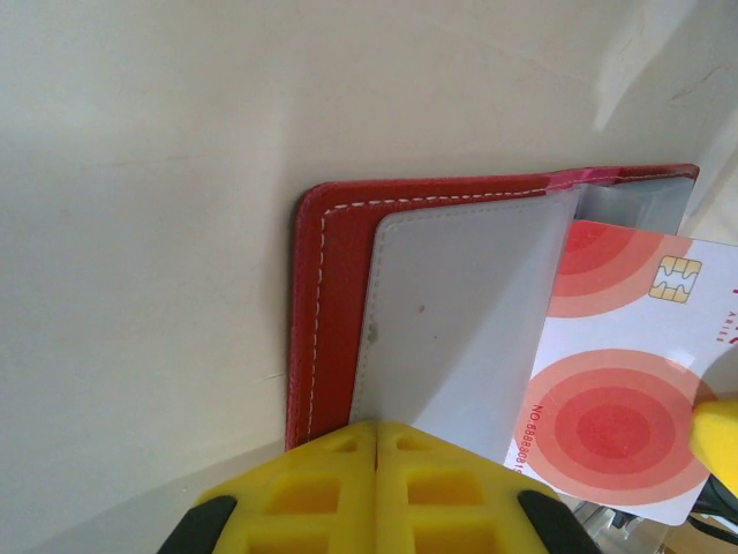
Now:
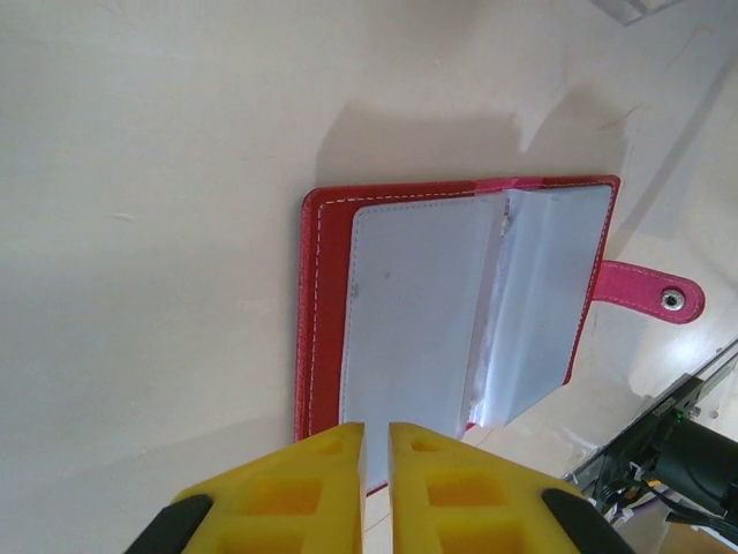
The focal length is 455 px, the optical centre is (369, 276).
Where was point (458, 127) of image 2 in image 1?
[517, 97]
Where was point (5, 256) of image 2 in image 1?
out of view
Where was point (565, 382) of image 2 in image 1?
hidden
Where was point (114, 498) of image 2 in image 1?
out of view
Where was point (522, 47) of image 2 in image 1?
out of view
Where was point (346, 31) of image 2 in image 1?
out of view
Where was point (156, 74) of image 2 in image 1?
out of view
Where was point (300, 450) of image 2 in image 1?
on the gripper
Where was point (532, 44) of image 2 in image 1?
out of view
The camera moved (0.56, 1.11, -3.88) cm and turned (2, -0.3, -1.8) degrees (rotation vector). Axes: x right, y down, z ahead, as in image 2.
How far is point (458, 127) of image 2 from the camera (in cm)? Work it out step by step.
In image 1: (517, 97)
Lens distortion: small
Corrected for the turn = (517, 97) rotated by (-2, 0.3, 1.8) degrees = (523, 119)
Parallax in x = 523 − 458 = 65 px
Pixels from centre = 523 − 369 = 154 px
Depth = (focal length × move right − pixels from centre × move ahead) ÷ parallax = (455 × 0.56 − 154 × (-3.88)) ÷ 65 = (254.8 − (-597.52)) ÷ 65 = 852.32 ÷ 65 = 13.1 cm
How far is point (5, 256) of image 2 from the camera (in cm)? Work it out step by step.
In image 1: out of view, so can't triangulate
Estimated depth ≈ 7.4 cm
